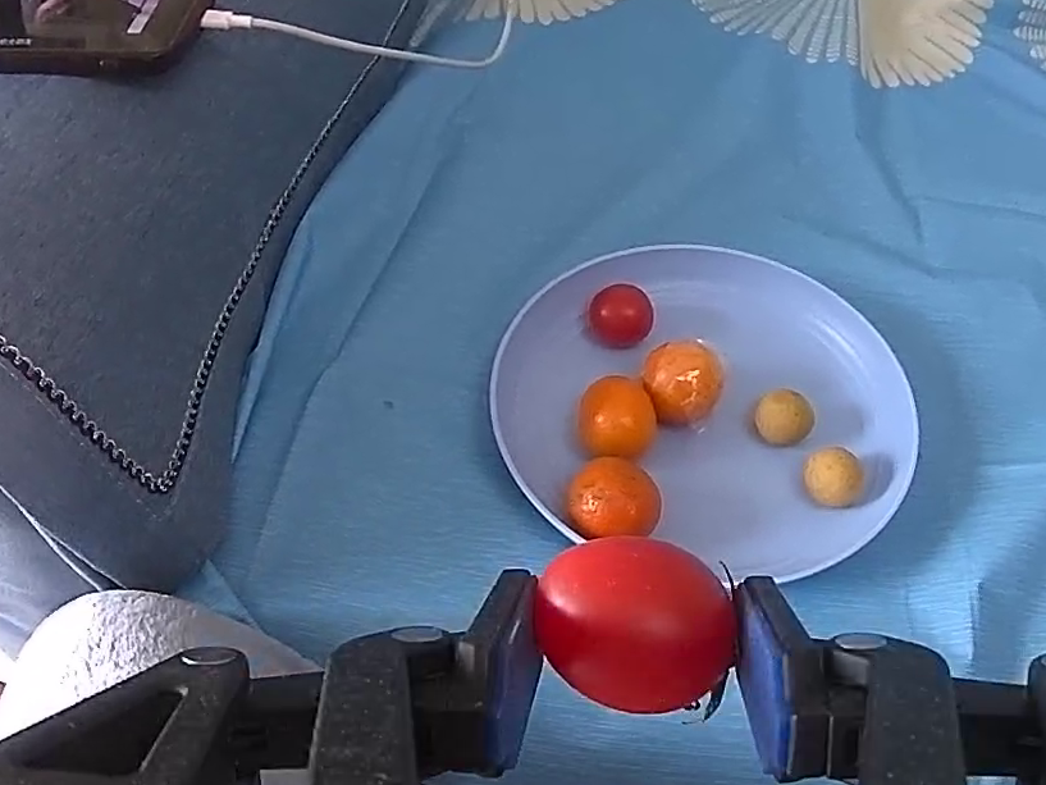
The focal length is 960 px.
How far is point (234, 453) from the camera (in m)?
0.409
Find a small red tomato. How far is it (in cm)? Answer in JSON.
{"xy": [630, 616], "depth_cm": 12.8}
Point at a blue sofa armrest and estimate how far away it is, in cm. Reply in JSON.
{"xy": [12, 310], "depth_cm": 28.3}
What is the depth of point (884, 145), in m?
0.611
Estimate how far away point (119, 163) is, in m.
0.339
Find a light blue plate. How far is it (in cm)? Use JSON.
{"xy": [736, 506], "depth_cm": 41.8}
